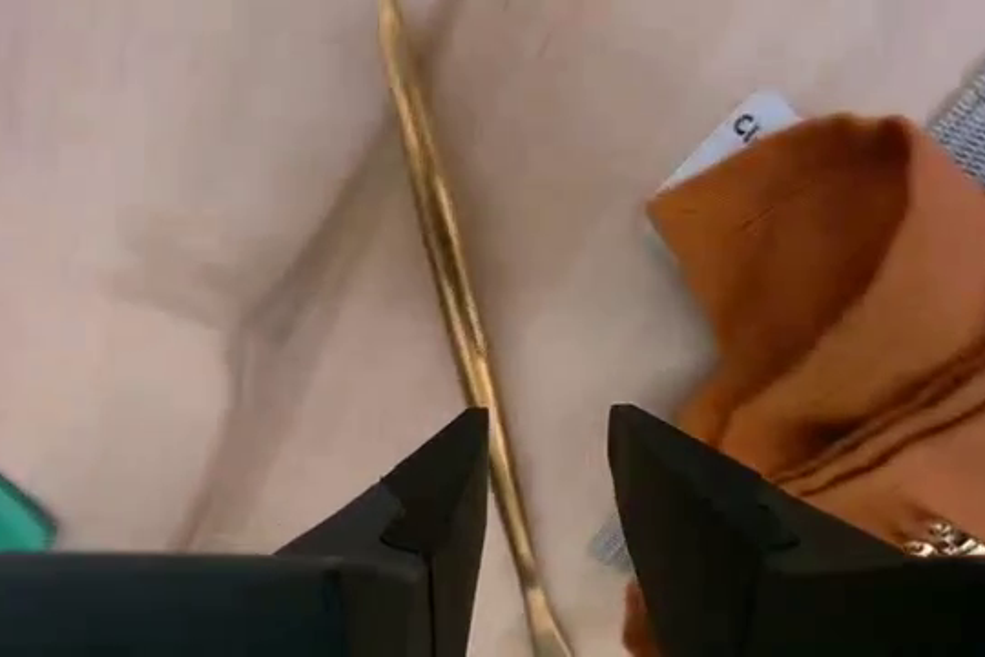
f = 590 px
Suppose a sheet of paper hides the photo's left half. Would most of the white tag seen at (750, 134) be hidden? no
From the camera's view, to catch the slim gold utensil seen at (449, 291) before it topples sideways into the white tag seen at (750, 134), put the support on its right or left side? right
